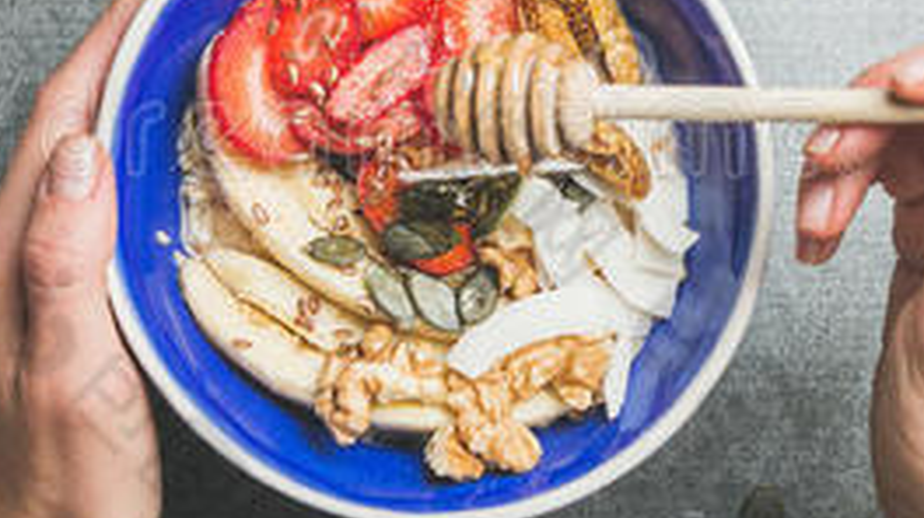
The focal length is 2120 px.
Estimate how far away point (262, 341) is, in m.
0.520
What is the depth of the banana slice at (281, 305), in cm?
52.3
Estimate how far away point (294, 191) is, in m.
0.520
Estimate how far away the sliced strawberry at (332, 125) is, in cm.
51.9
